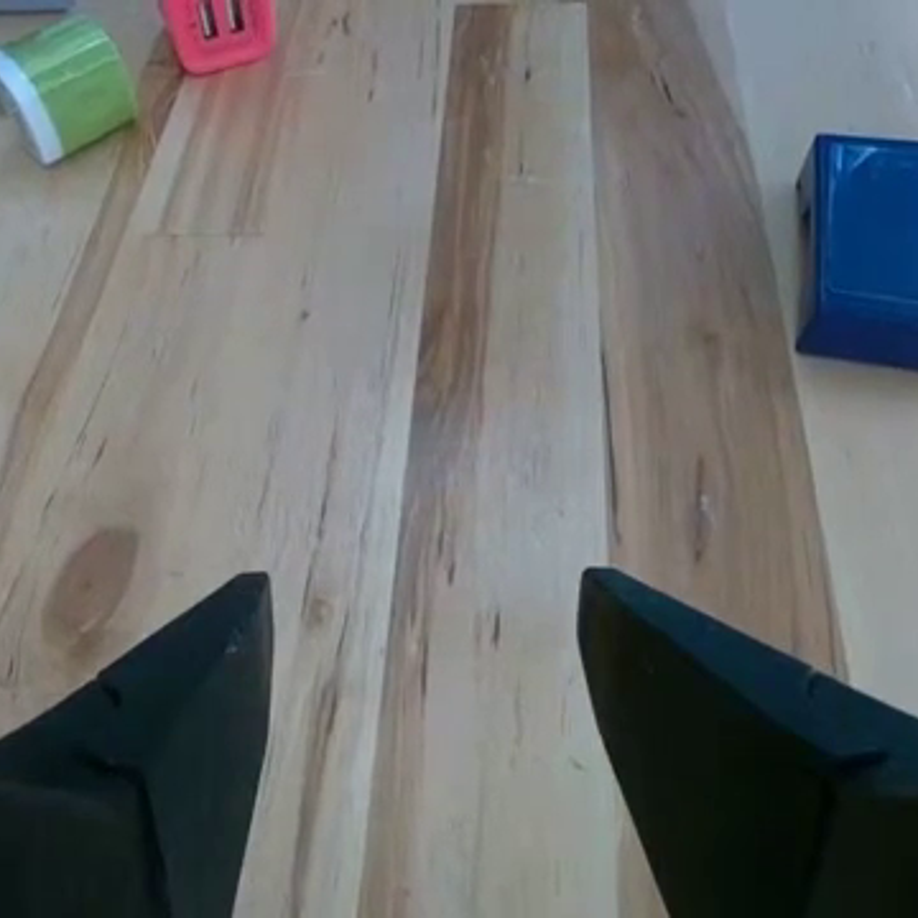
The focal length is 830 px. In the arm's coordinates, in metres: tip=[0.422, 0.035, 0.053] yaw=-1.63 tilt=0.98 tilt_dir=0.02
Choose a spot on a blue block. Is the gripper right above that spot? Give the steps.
Blue block: pixel (888, 246)
Where the gripper would land: (452, 736)
Error right in the picture ≈ 0.106 m
Error up in the picture ≈ 0.100 m
Picture right, in the arm's axes = (cos(yaw), sin(yaw)) = (cos(-1.63), sin(-1.63)) = (-0.059, -0.998)
Picture up, in the arm's axes = (-sin(yaw), cos(yaw)) = (0.998, -0.059)
Move = error right · picture right + error up · picture up = 0.106 · (-0.059, -0.998) + 0.100 · (0.998, -0.059) = (0.094, -0.112) m
New position = tip + move = (0.422, 0.035) + (0.094, -0.112) = (0.516, -0.077) m
Length of the move = √(0.094² + (-0.112)²) = 0.146 m
Lined up (within 0.02 m)? 0.146 ≥ 0.02, so no
